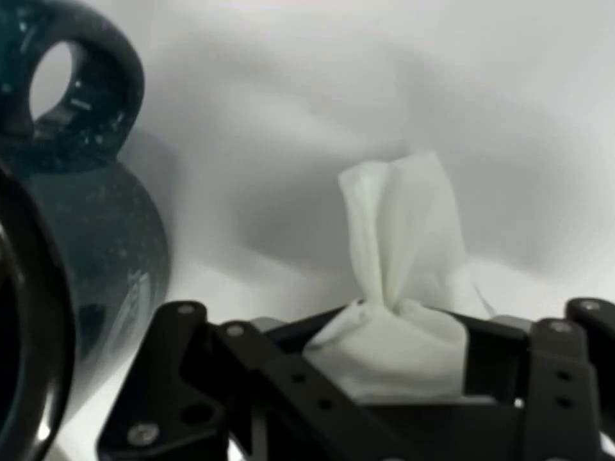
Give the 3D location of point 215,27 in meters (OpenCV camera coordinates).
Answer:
(-0.034, -0.075, 0.171)

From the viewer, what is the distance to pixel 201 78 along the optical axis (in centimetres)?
17.3

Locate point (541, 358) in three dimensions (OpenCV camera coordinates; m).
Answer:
(0.049, 0.027, 0.102)

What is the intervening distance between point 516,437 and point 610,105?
0.142 metres

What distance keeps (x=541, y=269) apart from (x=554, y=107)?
60 millimetres

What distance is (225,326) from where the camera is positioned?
12.2 centimetres

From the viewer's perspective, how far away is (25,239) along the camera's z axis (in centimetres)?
8.9

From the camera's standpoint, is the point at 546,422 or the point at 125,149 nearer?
the point at 546,422

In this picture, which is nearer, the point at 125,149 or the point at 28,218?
the point at 28,218

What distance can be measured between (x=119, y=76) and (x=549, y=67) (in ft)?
0.487

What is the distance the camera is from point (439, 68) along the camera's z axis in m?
0.175

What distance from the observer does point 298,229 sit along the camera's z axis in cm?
18.0

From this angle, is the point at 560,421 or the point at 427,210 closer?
the point at 560,421

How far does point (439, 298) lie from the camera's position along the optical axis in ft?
0.502

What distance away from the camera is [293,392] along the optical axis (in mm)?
89

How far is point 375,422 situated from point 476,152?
128 mm

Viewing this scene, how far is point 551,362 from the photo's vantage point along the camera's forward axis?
0.330 feet
